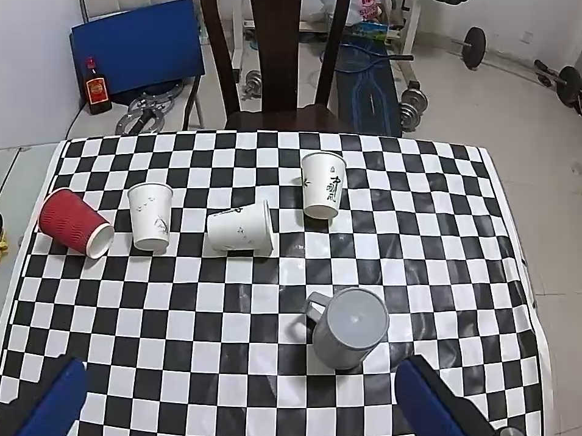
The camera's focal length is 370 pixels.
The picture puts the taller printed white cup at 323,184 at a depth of 0.509 m.
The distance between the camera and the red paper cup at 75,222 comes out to 0.491 m.
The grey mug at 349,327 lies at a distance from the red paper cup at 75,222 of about 0.387 m.
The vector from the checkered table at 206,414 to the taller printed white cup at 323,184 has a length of 0.344 m.
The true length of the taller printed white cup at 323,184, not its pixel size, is 0.100 m.
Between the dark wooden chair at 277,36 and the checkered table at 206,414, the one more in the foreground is the checkered table.
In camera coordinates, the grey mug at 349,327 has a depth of 0.373 m.
